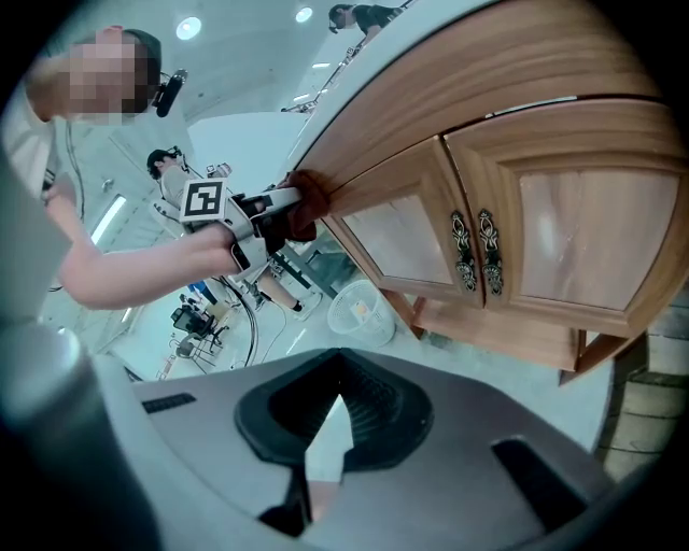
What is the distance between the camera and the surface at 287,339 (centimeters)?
131.1
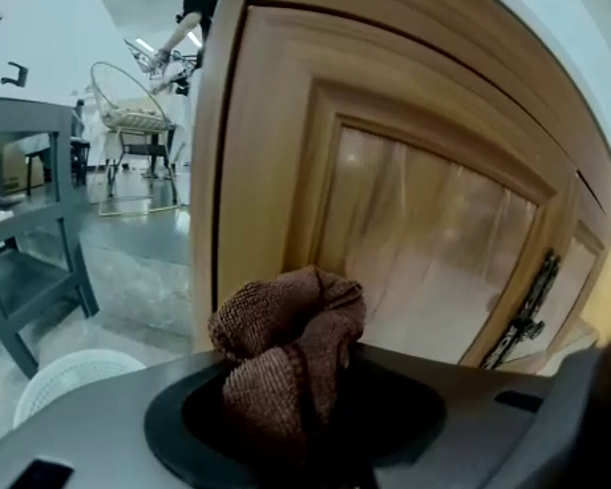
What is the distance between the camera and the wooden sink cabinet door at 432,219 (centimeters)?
10.2
